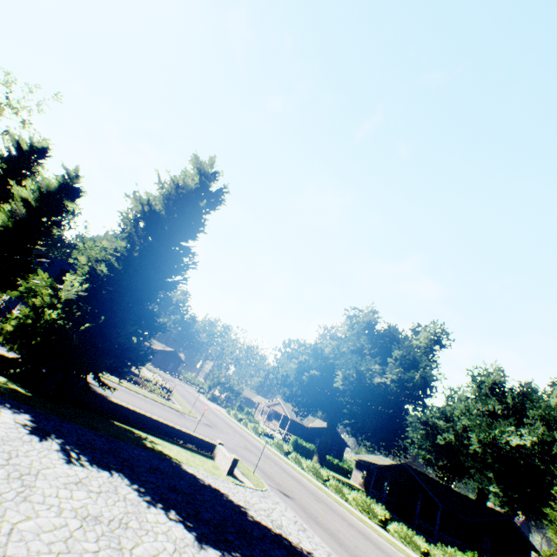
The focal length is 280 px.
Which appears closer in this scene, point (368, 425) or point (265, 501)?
point (265, 501)

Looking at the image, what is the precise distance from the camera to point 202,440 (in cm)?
1769

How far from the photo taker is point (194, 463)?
14945 millimetres

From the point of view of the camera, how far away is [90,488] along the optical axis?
8062 mm

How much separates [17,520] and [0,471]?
75.0 inches

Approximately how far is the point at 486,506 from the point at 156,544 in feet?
145

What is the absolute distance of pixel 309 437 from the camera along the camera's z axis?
5169cm

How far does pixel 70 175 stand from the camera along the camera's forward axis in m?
28.5

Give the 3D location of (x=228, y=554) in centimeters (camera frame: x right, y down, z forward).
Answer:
(-150, 826, 833)

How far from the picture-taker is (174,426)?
55.6 ft

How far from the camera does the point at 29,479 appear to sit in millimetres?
7094

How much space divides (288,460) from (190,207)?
3105 centimetres

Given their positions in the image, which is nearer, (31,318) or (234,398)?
(31,318)

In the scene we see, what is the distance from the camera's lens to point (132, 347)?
1428cm

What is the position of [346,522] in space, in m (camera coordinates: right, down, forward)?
(4.68, 16.74, 19.09)

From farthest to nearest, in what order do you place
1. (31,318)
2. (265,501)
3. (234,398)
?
(234,398) > (265,501) > (31,318)

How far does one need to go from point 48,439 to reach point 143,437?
6.11 meters

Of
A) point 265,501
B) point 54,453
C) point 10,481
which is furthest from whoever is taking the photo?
point 265,501

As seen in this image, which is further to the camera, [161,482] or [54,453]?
[161,482]

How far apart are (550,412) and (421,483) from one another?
980 inches

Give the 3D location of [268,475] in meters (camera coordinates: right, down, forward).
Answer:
(-0.75, 14.72, 20.80)

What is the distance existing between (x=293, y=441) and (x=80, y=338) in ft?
141

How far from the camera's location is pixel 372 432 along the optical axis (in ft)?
110
